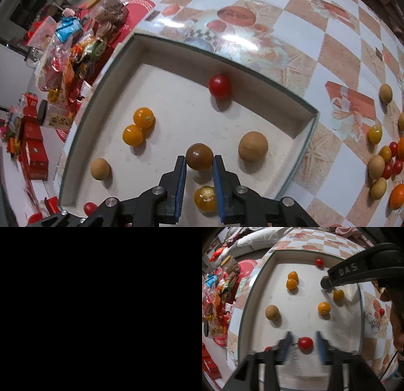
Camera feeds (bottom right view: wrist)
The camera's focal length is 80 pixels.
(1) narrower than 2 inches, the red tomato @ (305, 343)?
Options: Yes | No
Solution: Yes
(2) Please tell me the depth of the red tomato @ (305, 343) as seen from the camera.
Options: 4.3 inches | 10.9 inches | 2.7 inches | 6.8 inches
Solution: 4.3 inches
